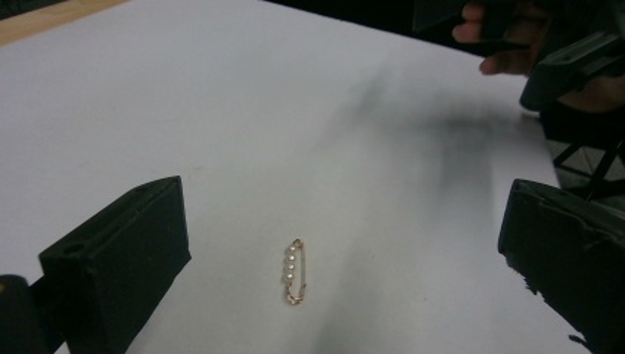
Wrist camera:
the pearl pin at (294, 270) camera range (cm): 17.5
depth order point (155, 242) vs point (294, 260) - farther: point (294, 260)
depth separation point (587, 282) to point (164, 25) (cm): 30.8
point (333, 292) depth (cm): 16.9
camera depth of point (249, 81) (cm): 30.7
